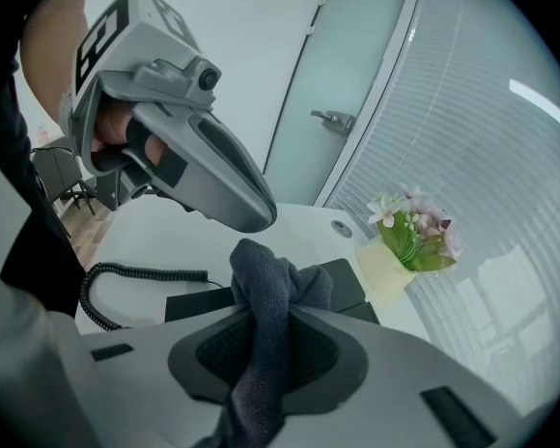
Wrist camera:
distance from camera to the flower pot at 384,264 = 23.8 cm
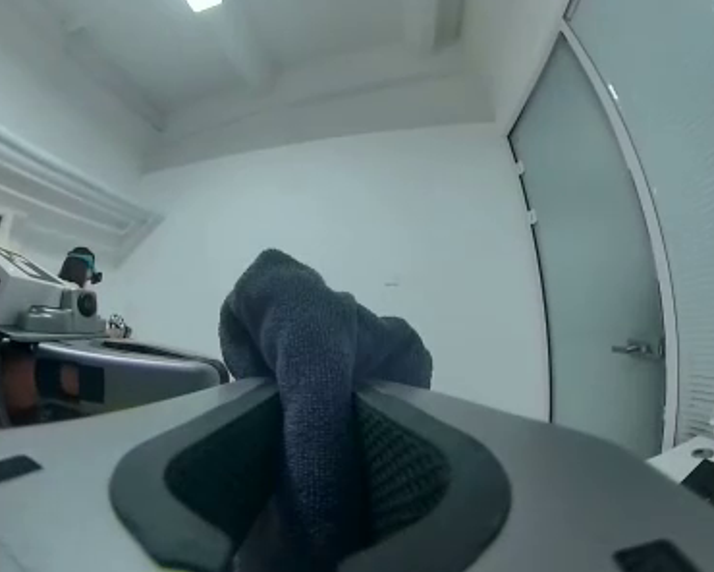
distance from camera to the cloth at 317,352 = 9.7 cm
